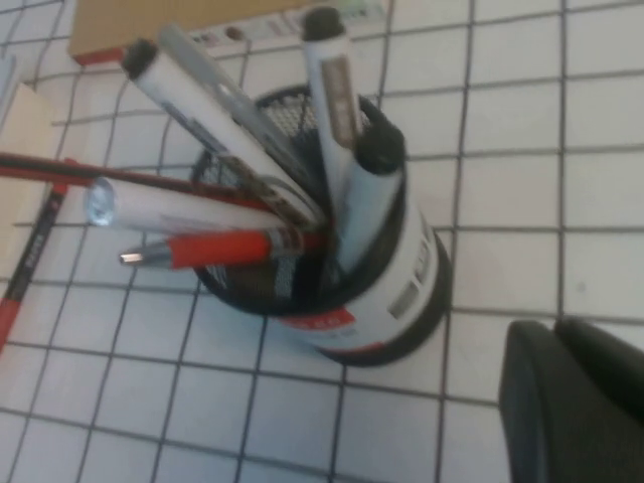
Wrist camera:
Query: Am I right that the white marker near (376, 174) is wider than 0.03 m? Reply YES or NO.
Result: NO.
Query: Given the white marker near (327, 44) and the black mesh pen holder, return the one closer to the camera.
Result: The white marker.
